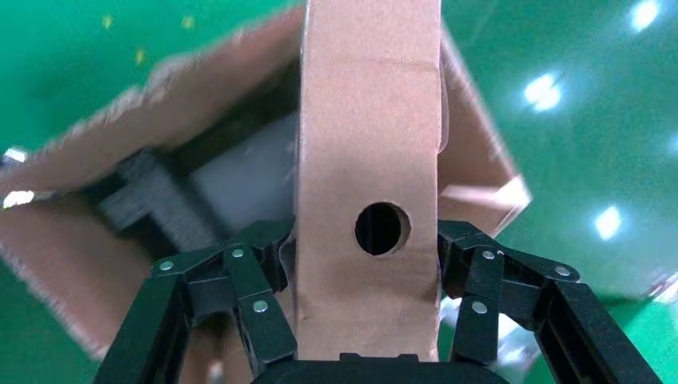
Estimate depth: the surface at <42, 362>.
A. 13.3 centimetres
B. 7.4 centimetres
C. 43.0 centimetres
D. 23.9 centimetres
C
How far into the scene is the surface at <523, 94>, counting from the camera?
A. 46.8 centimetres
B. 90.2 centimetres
A
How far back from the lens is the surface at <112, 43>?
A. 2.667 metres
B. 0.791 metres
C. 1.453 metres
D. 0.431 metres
D
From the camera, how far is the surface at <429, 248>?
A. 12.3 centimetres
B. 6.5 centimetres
A
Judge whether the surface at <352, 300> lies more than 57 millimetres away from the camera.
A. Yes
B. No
A
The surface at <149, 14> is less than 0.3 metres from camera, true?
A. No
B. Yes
A
